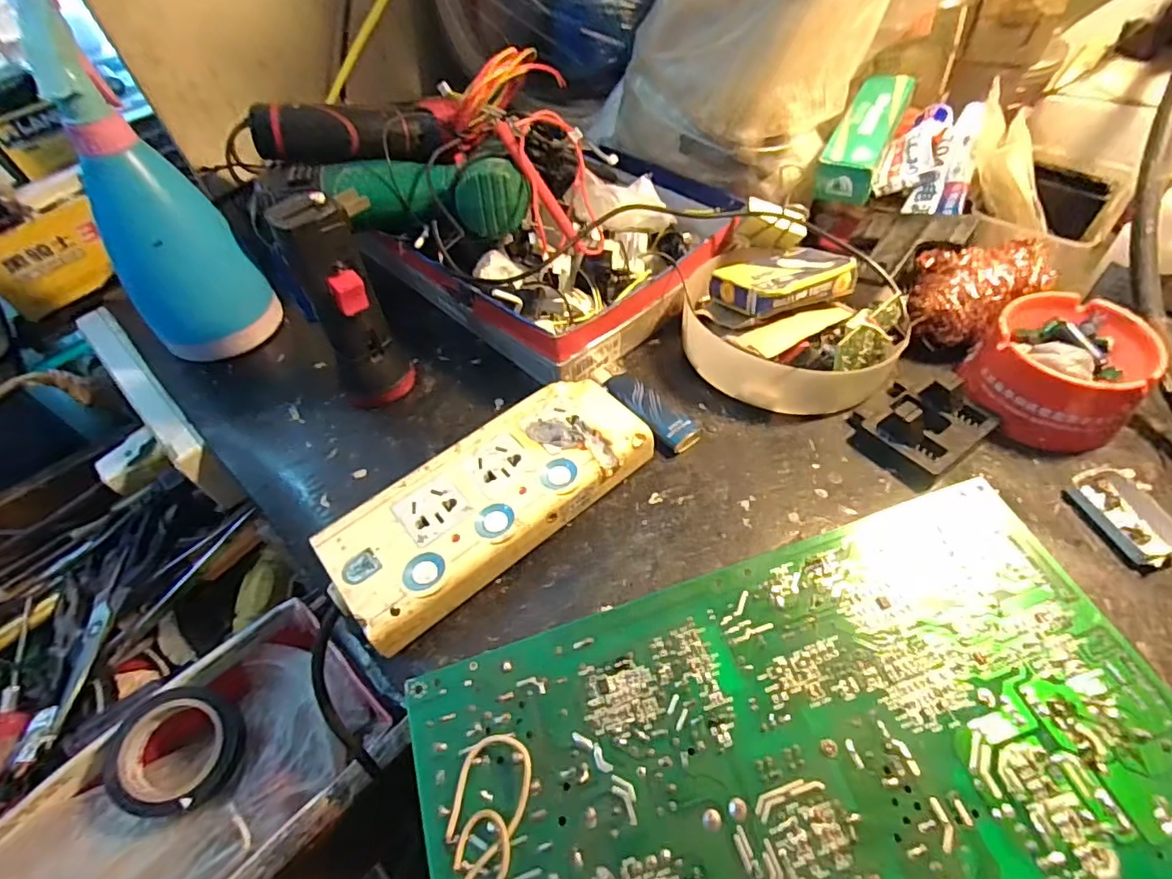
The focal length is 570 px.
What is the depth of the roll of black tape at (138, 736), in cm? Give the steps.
Edge pixels: (106, 750), (244, 750)
True size: about 7.8 cm
Size in pixels = 244 - 106 = 138 px
Depth = focal length * true size / size in pixels = 570 * 7.8 / 138 = 32.2 cm
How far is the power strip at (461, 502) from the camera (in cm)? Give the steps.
Edge pixels: (340, 609), (618, 400)
True size: about 18.7 cm
Size in pixels = sqrt((618 - 340)^2 + (609 - 400)^2) = 348 px
Depth = focal length * true size / size in pixels = 570 * 18.7 / 348 = 30.6 cm
